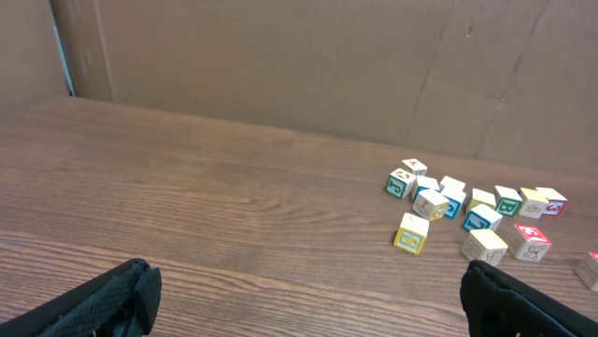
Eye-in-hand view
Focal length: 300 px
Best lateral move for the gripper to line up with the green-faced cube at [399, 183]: right.
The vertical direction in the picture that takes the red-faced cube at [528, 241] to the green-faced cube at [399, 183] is up.
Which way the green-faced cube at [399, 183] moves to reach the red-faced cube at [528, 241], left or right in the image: right.
